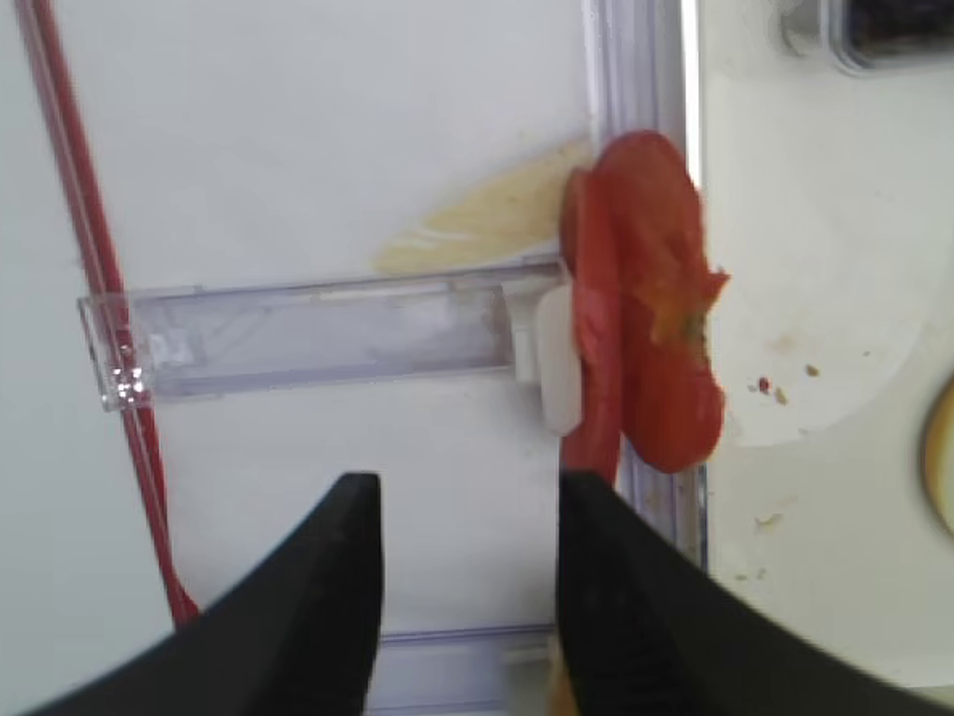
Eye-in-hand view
The red strip is on the left or the right of the end effector?
My answer: left.
How far forward, along the gripper's axis, is the red strip from the tips of the jaws, in meters?
Around 0.150 metres forward.
In the tool frame, what's the up-or-down component of the offset to the red strip from the tool axis, in meters?
That's 0.071 metres up, gripper frame.
